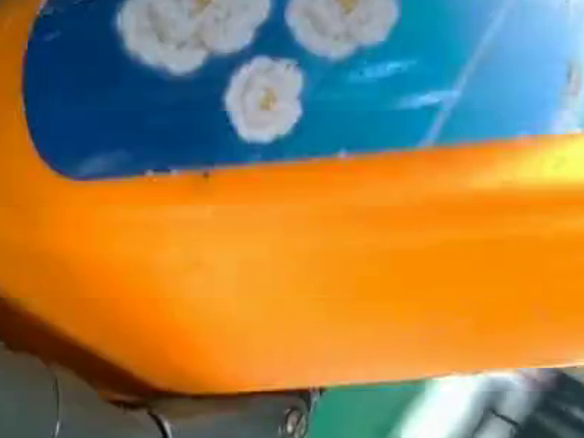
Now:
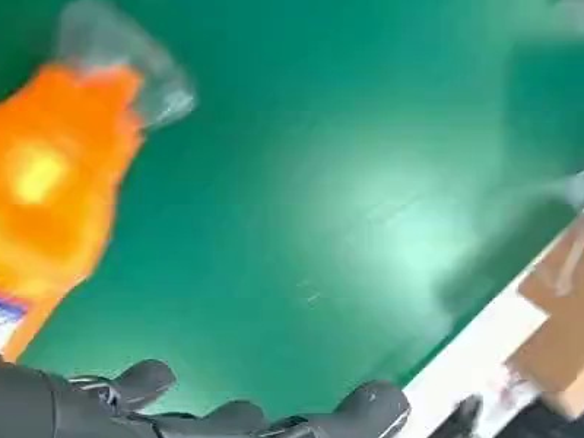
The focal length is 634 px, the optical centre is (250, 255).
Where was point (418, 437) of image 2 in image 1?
[458, 425]
